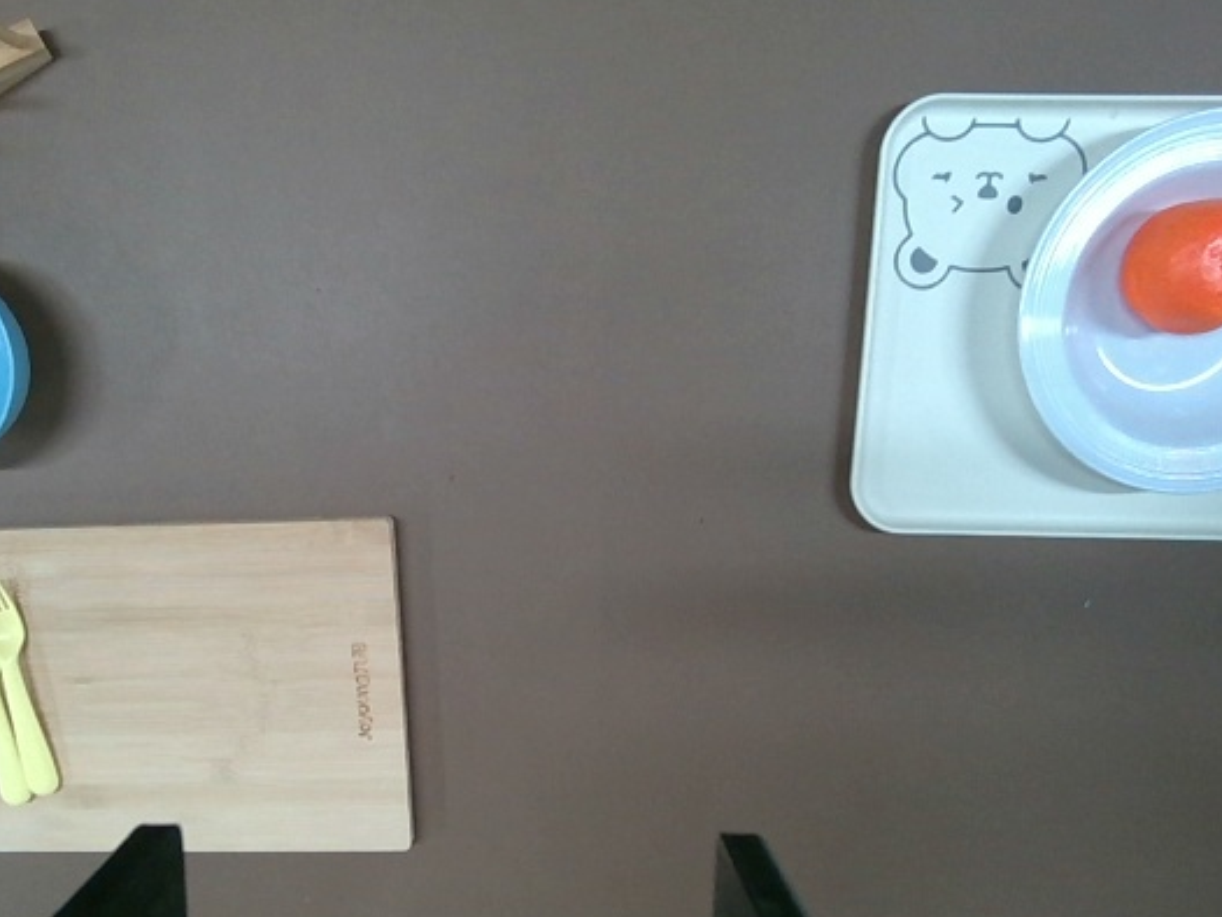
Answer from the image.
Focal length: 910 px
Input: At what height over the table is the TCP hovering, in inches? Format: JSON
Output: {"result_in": 17.4}
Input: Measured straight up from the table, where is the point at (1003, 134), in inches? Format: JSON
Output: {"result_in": 0.0}
